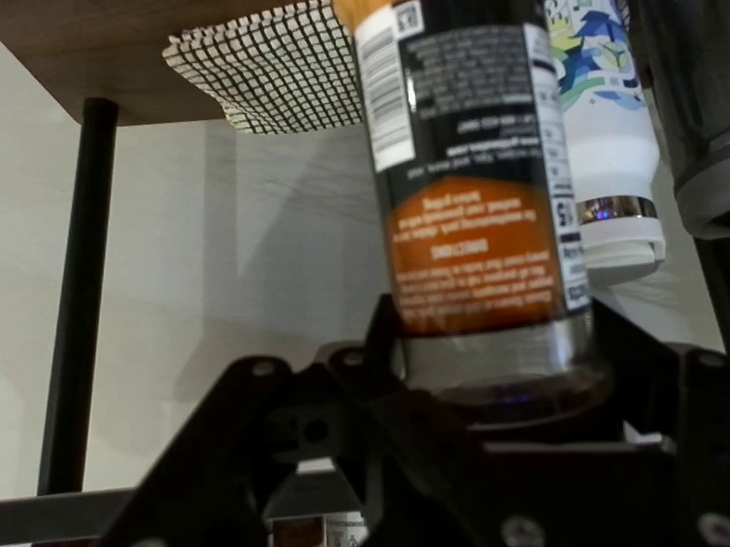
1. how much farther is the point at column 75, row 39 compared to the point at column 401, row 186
around 29.2 cm
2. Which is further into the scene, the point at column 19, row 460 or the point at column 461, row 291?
the point at column 19, row 460
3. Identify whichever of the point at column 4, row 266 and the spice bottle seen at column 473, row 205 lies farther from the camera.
the point at column 4, row 266
